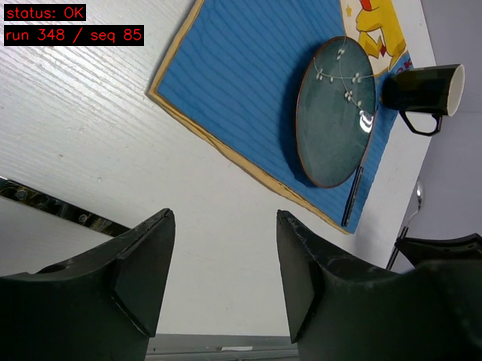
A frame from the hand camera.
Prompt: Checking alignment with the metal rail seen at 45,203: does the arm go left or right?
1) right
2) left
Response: 2

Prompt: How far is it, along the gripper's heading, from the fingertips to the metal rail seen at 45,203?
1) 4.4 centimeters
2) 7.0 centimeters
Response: 1

